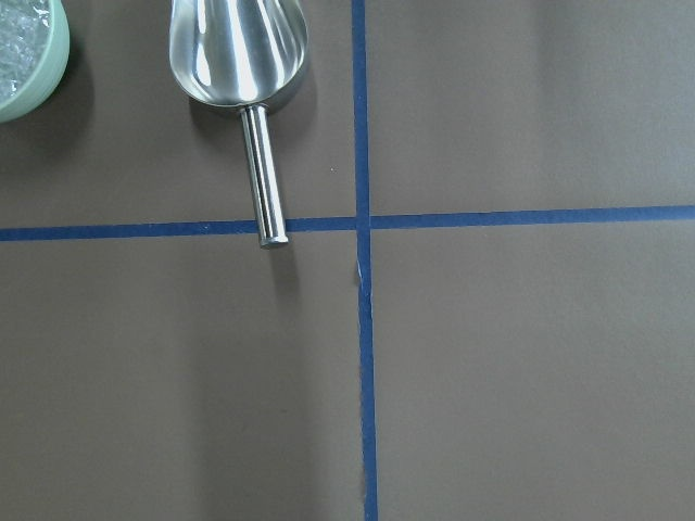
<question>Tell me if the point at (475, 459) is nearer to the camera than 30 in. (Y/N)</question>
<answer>Y</answer>
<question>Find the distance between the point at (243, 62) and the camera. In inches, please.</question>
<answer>Approximately 14.0 in</answer>
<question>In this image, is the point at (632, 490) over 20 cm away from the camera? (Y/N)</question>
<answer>Y</answer>
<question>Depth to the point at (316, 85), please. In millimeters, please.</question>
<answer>Approximately 380 mm</answer>
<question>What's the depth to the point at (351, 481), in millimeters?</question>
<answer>Approximately 371 mm</answer>
